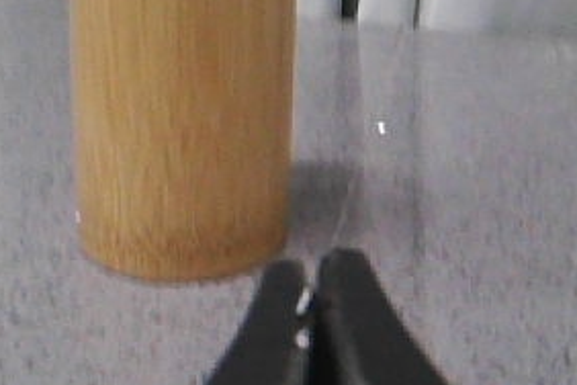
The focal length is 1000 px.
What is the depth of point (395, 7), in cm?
69.6
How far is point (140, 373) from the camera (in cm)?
30.1
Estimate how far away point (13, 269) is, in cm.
35.6
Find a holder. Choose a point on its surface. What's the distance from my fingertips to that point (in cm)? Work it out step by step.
Where the fingertips would meet: at (334, 332), depth ≈ 11.7 cm
Holder: at (183, 82), depth ≈ 32.7 cm
Ahead = object depth − fingertip depth = 32.7 − 11.7 = 21.0 cm
Right of the fingertips ≈ -4.4 cm
Down from the fingertips ≈ -2.3 cm
Total distance = √(ahead² + right² + down²) = √(21.0² + (-4.4)² + (-2.3)²) = 21.6 cm
